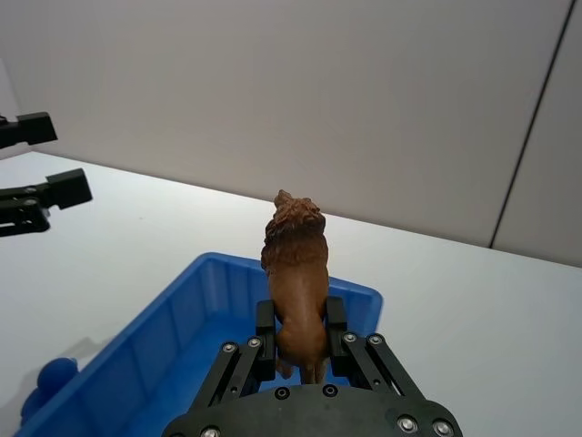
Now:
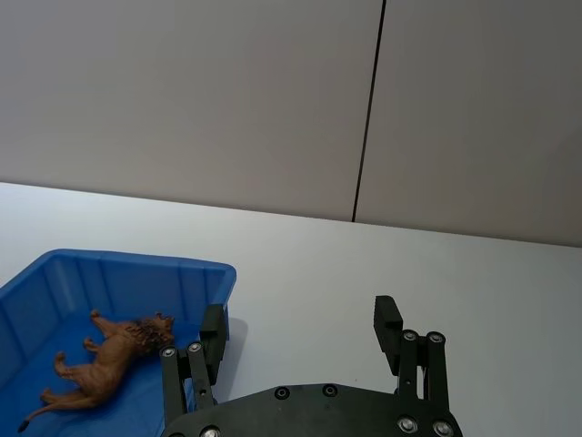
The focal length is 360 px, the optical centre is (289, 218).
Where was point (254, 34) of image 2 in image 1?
[408, 42]
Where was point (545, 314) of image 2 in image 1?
out of view
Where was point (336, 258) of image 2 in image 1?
[479, 290]
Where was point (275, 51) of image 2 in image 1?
[429, 60]
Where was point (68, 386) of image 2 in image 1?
hidden
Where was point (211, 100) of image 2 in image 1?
[352, 111]
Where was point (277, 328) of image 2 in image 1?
[416, 363]
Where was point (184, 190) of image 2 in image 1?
[312, 198]
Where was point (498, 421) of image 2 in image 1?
out of view
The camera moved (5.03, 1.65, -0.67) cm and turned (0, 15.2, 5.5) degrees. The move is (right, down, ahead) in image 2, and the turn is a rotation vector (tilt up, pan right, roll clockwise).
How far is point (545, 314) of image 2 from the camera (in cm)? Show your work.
Match in image 1: out of view, so can't triangulate
Depth ≈ 38.6 cm
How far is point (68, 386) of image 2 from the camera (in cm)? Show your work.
Match in image 1: hidden, so can't triangulate
Depth ≈ 28.1 cm
